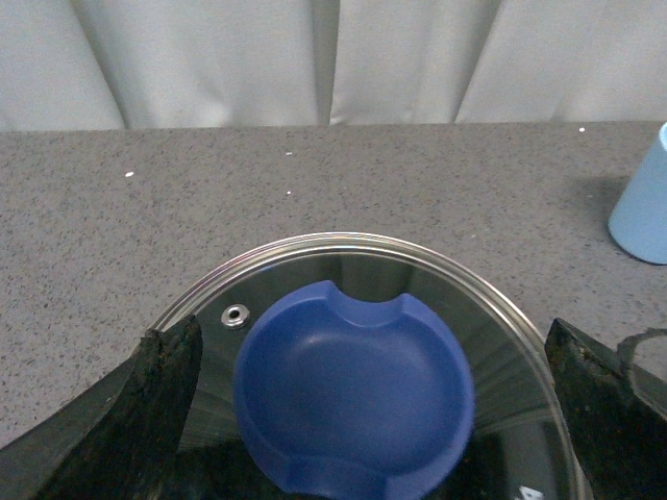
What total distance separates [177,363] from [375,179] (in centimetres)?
29.3

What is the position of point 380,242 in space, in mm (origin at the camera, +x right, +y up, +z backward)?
(21, 7, -187)

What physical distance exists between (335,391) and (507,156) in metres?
0.344

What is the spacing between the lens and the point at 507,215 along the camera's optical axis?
0.335 m

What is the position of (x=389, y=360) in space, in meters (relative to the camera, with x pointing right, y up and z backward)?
(0.014, -0.027, -0.107)

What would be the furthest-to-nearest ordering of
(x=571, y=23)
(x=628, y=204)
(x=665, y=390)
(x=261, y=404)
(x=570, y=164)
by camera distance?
1. (x=570, y=164)
2. (x=571, y=23)
3. (x=628, y=204)
4. (x=261, y=404)
5. (x=665, y=390)

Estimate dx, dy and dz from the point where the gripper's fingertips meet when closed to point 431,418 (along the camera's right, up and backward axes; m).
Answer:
(0.013, -0.019, 0.005)

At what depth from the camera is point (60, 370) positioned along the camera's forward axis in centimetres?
24.2

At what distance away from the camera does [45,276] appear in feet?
0.933

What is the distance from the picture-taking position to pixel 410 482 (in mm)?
87

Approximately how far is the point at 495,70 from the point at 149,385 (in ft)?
1.272

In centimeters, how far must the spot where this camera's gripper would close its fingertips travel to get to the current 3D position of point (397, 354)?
1.1

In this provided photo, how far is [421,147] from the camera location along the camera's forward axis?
15.21 inches

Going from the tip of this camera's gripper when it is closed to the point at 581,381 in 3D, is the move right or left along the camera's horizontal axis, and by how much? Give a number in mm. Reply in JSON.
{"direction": "right", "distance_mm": 42}

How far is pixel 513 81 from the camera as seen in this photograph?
375mm

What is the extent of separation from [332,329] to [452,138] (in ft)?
1.102

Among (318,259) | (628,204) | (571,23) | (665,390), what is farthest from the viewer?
(571,23)

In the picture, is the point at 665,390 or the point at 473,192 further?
the point at 473,192

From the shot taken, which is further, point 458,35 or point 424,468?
point 458,35

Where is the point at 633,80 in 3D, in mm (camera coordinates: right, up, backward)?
(284, 167, -390)

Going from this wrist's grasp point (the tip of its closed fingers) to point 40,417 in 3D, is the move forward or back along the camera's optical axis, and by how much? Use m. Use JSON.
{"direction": "forward", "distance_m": 0.123}

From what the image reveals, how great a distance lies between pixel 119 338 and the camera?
0.840 feet

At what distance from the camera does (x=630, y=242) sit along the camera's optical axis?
0.305 metres

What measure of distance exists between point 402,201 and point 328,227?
0.068 m

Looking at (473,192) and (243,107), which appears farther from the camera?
(243,107)

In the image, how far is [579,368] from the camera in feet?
0.286

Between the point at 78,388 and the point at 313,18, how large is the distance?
1.006 ft
